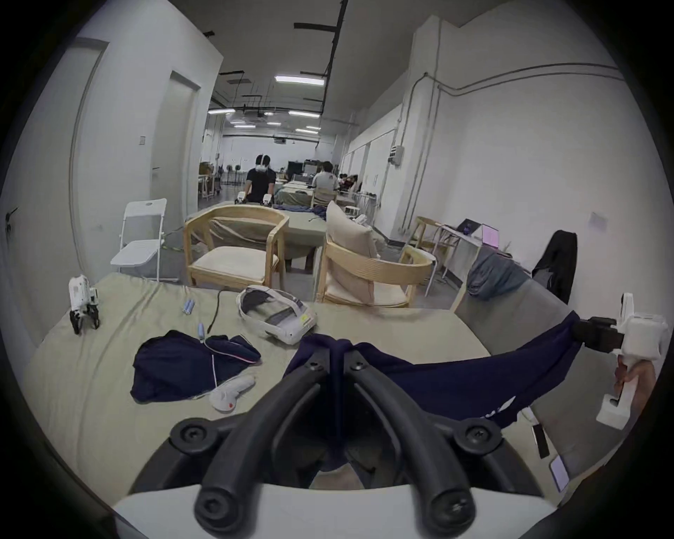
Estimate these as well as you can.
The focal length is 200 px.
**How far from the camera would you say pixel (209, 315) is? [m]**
0.62 m

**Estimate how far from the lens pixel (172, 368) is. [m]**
0.34 m

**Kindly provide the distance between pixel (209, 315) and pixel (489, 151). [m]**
3.31 m

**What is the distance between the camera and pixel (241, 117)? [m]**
4.85 m

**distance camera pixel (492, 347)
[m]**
0.66 m

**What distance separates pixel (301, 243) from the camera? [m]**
1.77 m

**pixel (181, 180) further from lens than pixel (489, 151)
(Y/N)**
Y

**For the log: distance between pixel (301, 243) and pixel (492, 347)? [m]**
1.60 m

